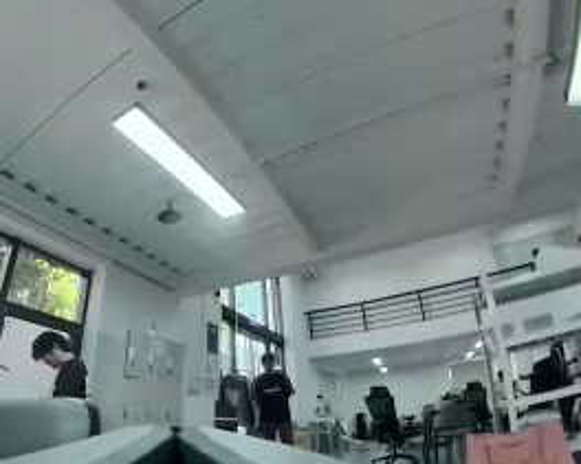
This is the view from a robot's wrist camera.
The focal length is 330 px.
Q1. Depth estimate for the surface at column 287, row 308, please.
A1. It's roughly 629.1 cm from the lens.

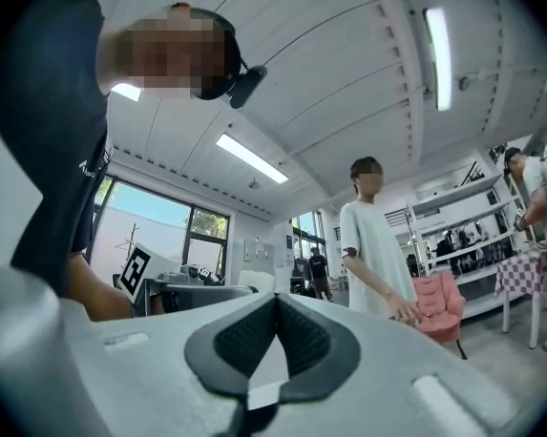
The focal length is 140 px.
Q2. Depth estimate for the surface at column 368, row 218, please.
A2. It's roughly 71.2 cm from the lens.

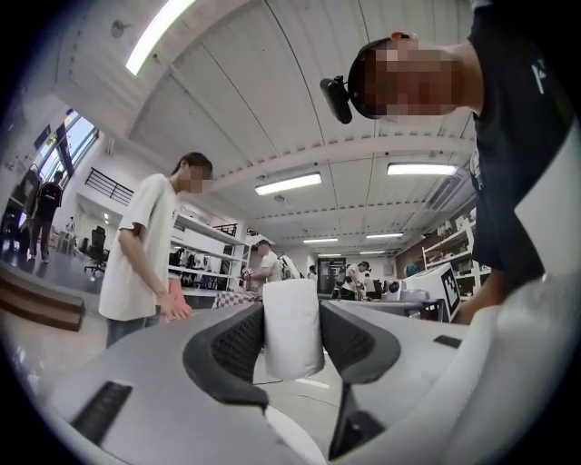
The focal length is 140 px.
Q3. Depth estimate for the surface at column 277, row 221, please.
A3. It's roughly 441.5 cm from the lens.

